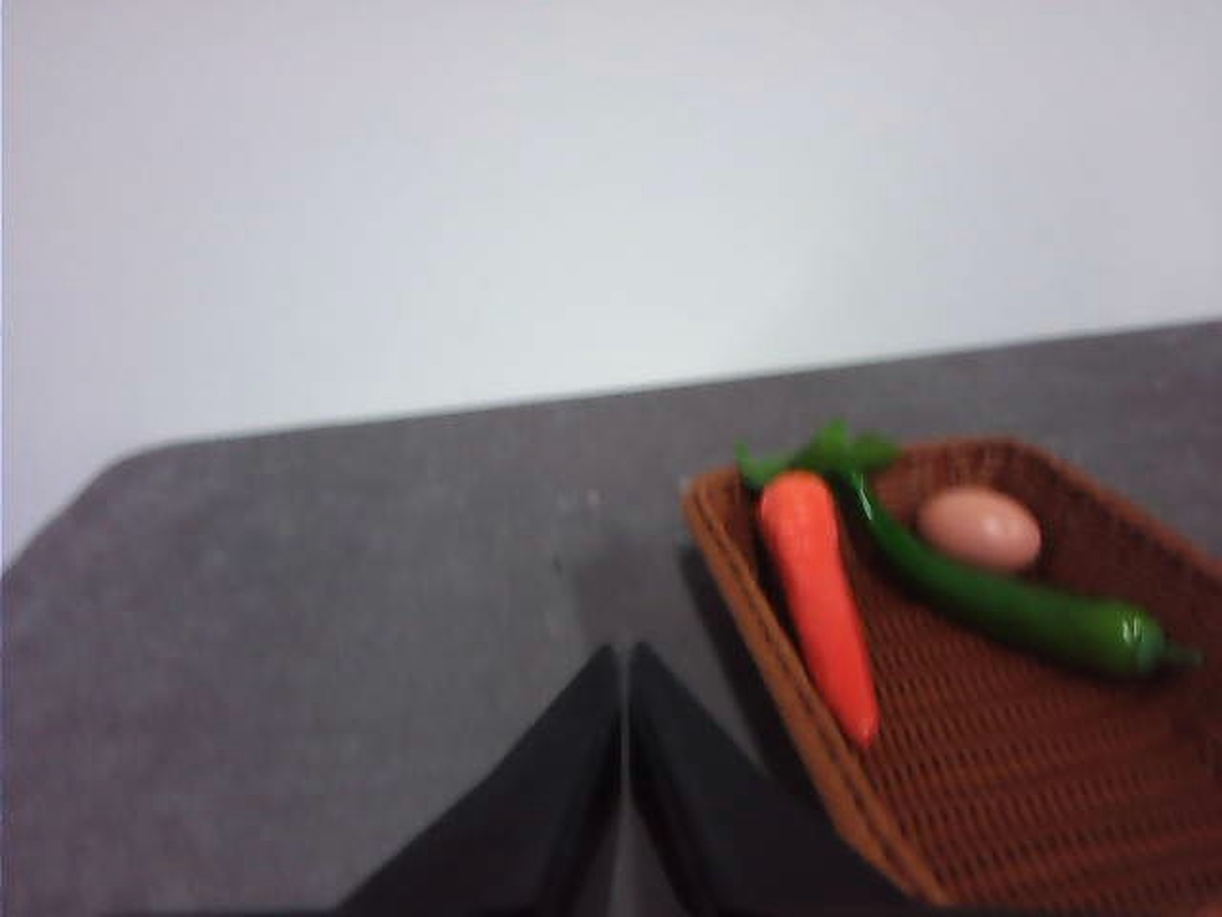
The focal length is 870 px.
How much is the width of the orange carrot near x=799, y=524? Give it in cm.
approx. 2.8cm
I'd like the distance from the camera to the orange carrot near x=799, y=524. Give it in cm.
approx. 40.5cm
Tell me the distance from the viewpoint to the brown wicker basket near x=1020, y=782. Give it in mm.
approx. 323mm
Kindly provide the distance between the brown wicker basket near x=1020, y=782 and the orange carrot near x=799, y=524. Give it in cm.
approx. 13.8cm
